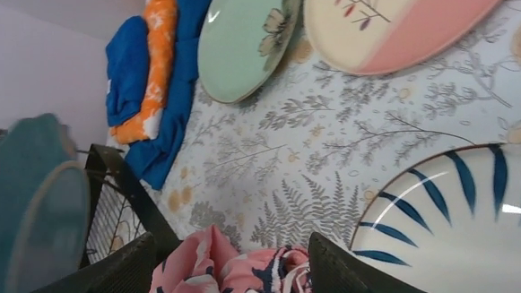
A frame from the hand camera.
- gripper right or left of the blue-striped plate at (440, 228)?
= left
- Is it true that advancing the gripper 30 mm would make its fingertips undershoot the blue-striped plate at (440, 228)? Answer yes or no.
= yes
